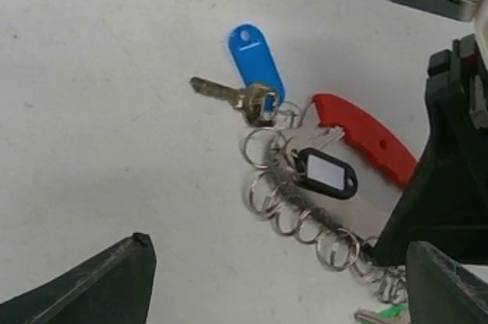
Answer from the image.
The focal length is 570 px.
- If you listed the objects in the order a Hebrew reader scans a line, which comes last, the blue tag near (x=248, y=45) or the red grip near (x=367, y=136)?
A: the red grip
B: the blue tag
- B
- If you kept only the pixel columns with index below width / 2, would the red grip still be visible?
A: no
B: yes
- A
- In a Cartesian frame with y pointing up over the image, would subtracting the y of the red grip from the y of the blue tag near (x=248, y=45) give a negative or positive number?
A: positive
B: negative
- A
